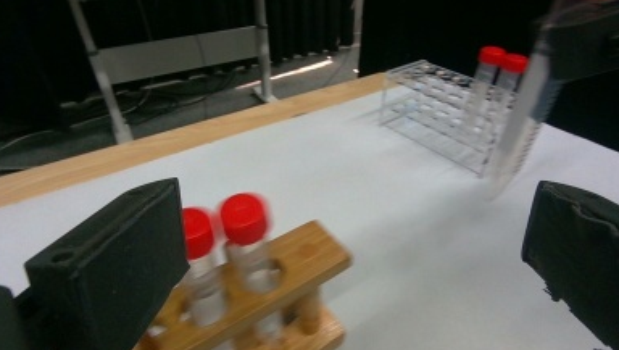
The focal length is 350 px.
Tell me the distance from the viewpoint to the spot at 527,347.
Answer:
Roughly 22.7 cm.
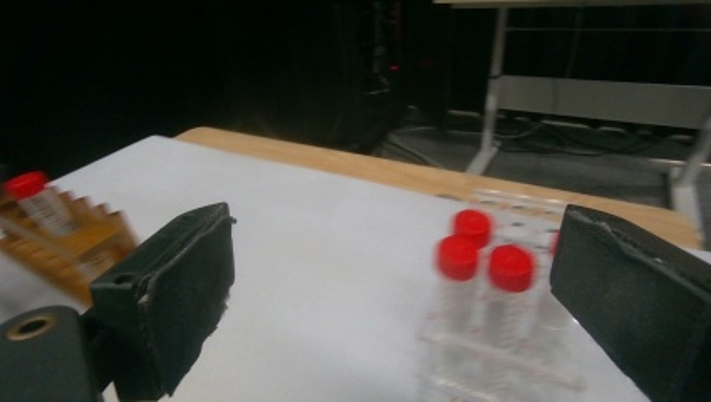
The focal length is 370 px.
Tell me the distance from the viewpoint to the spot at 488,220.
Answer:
Roughly 18.4 cm.
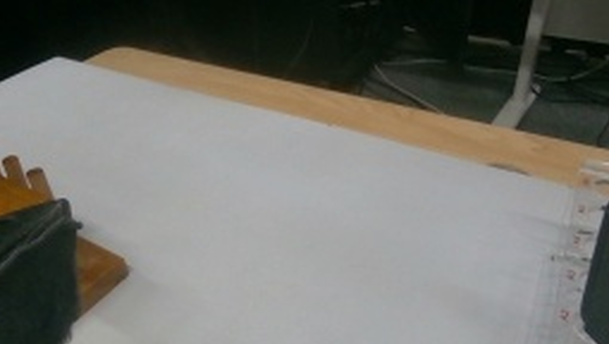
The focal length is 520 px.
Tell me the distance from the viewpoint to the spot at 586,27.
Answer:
Roughly 154.4 cm.
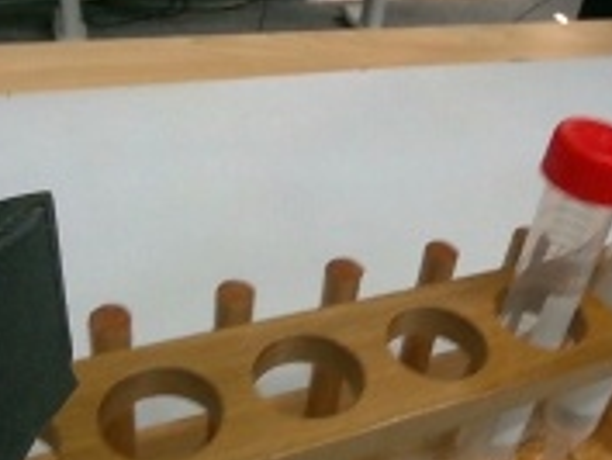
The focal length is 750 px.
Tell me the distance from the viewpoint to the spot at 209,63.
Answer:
Roughly 47.8 cm.
